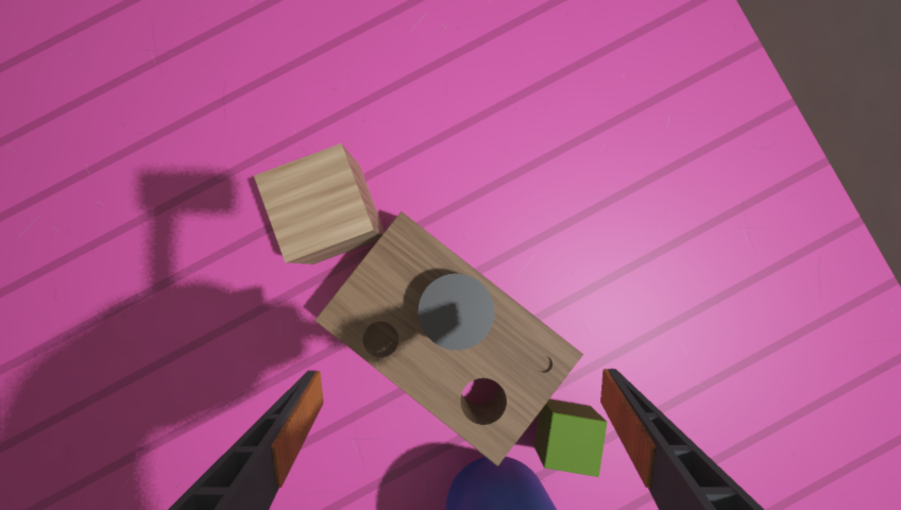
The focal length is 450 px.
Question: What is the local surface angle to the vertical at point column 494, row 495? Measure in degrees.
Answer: about 3 deg

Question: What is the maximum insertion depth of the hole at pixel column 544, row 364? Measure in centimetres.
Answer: about 0.3cm

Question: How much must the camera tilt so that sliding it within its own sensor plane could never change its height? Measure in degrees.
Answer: about 2 deg

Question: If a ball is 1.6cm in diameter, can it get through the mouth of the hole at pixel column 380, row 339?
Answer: yep

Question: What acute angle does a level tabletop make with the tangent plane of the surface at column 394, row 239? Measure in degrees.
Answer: about 0 deg

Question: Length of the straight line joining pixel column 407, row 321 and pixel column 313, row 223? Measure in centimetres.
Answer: about 8.3cm

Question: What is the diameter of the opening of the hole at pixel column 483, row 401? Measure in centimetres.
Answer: about 2.9cm

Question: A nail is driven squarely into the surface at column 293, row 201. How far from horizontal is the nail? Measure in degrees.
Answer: about 90 deg

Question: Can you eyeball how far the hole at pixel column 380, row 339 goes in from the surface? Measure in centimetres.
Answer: about 1.1cm

